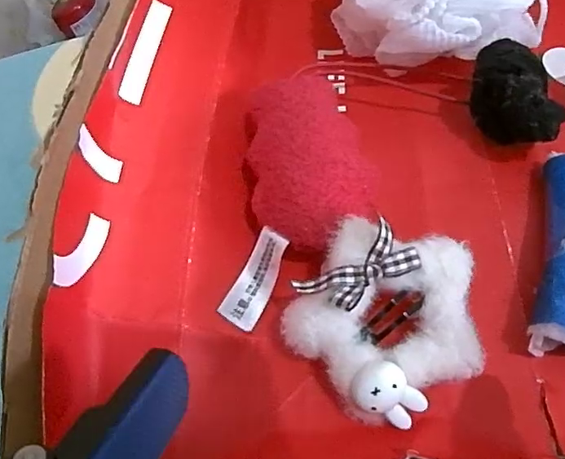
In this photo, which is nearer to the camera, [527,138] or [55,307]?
[55,307]

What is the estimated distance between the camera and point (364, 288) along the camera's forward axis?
14.7 centimetres

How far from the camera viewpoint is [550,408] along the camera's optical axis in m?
0.132

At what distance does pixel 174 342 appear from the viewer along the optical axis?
0.159m

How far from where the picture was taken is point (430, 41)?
7.22 inches

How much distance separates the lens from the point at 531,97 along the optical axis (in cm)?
15.9

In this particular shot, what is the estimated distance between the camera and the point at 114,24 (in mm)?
178

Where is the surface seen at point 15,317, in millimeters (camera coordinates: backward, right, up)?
(-120, -73, -24)

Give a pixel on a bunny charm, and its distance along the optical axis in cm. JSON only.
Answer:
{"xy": [384, 329], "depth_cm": 14.6}

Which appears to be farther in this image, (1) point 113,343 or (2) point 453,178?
(2) point 453,178

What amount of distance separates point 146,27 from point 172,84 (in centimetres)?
3.2

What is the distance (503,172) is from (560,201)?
3.3 cm

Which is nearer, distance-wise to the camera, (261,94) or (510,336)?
(510,336)

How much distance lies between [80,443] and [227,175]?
0.127m

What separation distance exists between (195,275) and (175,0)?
0.441ft

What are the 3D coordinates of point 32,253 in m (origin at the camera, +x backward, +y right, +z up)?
(-0.131, -0.073, -0.007)

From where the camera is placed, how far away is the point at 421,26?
180 millimetres

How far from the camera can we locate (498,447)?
0.128 m

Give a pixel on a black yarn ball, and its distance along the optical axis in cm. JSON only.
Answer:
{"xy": [510, 93], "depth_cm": 16.1}
